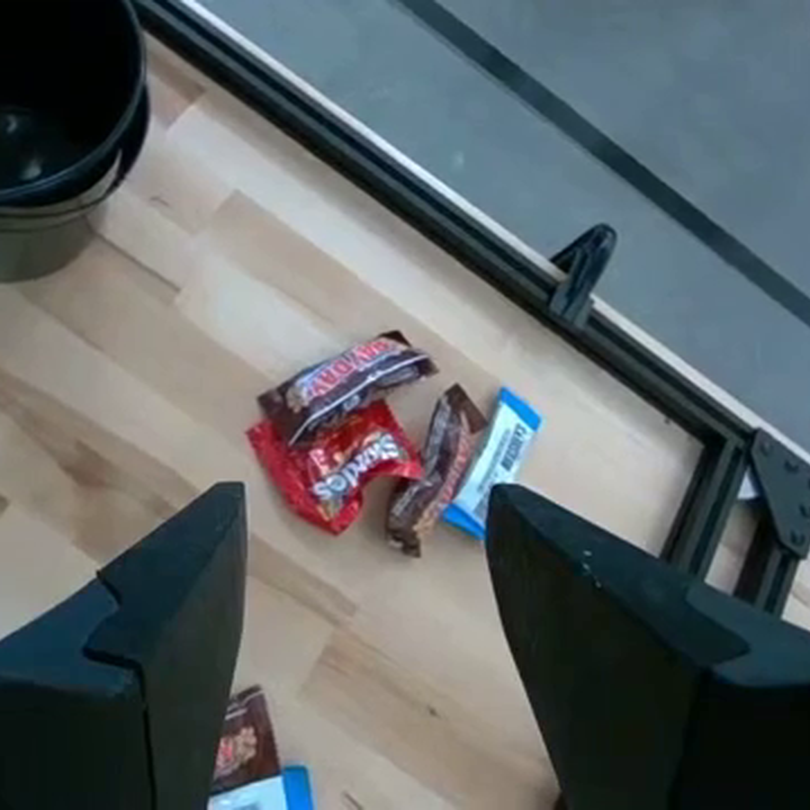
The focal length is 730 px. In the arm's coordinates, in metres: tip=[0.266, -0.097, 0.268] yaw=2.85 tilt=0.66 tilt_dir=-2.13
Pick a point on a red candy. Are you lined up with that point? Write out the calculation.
Red candy: pixel (325, 469)
Spot straight below the gripper: (226, 582)
Offset right in the picture ≈ 0.049 m
Offset up in the picture ≈ 0.059 m
Picture right, in the arm's axes = (cos(yaw), sin(yaw)) = (cos(2.85), sin(2.85)) = (-0.958, 0.287)
Picture up, in the arm's axes = (-sin(yaw), cos(yaw)) = (-0.287, -0.958)
Move = offset right × picture right + offset up × picture up = 0.049 × (-0.958, 0.287) + 0.059 × (-0.287, -0.958) = (-0.064, -0.042) m
Goal = tip + move = (0.266, -0.097) + (-0.064, -0.042) = (0.202, -0.139) m
Length of the move = √((-0.064)² + (-0.042)²) = 0.077 m
Lined up (within 0.02 m)? 0.077 ≥ 0.02, so no
